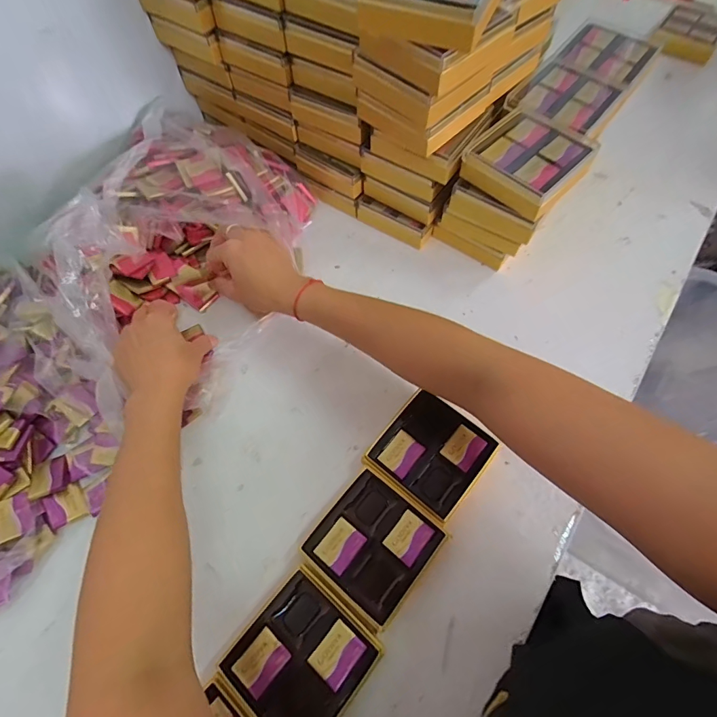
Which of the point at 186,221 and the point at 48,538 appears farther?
the point at 186,221

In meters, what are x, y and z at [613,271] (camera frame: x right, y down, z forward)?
(0.321, -0.110, 0.531)

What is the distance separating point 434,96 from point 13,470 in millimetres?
530

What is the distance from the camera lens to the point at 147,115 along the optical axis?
1.843ft

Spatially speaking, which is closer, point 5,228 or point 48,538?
point 48,538

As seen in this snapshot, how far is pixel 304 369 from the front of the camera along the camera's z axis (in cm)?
48.3

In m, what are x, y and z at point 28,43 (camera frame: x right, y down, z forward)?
(-0.356, -0.339, 0.455)

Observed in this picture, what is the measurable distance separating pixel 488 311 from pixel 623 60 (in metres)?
0.34

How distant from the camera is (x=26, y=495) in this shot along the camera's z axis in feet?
1.35

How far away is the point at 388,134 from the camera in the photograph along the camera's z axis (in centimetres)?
45.3

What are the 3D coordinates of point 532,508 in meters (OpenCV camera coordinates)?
(0.169, 0.145, 0.409)

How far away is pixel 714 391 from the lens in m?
0.71

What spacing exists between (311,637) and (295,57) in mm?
576

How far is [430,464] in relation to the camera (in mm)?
403

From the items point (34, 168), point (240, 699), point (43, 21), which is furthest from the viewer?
point (34, 168)

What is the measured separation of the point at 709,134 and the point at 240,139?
0.67 meters

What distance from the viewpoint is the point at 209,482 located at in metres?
0.42

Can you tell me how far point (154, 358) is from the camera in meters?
0.40

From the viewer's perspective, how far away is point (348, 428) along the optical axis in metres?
0.45

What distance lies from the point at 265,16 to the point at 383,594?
591 mm

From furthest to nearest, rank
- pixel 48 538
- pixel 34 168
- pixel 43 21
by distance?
pixel 34 168 → pixel 43 21 → pixel 48 538

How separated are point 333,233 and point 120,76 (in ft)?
1.05

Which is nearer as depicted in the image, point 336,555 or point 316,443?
point 336,555
